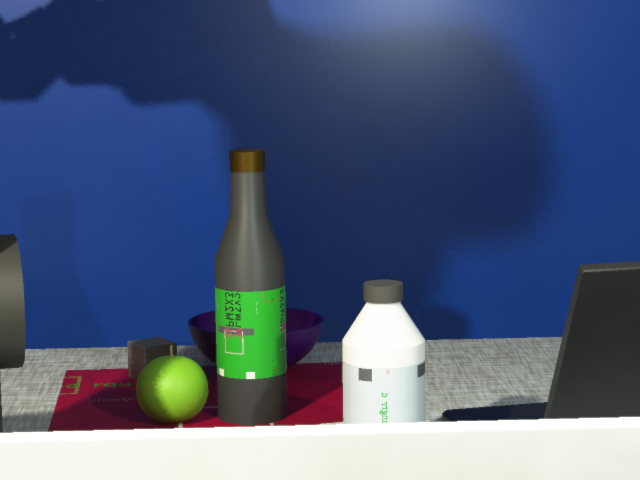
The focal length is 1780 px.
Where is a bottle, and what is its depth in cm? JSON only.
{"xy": [250, 302], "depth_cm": 149.8}
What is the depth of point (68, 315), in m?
2.016
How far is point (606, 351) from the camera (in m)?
1.225
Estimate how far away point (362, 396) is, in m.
1.348
